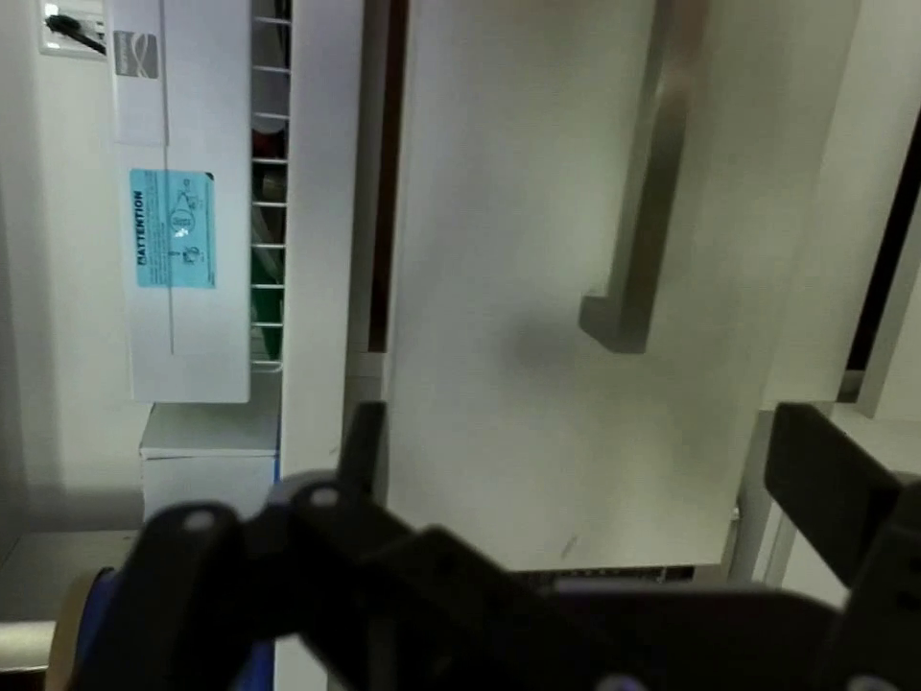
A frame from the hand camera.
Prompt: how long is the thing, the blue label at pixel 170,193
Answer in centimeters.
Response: 9.1

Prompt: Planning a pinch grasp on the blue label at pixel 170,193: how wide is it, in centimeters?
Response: 6.1

